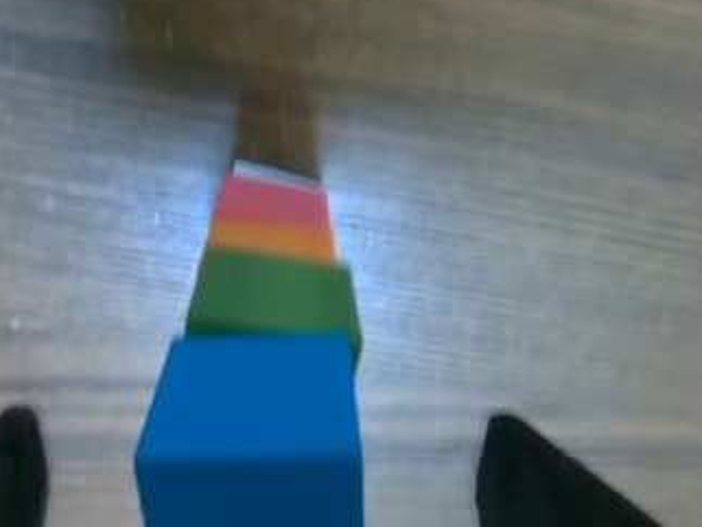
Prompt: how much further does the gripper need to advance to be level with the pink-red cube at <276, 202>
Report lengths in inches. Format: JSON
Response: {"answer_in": 3.2}

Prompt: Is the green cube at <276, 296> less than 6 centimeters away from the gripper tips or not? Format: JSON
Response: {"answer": true}

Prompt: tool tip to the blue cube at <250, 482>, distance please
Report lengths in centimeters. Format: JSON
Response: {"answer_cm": 1.1}

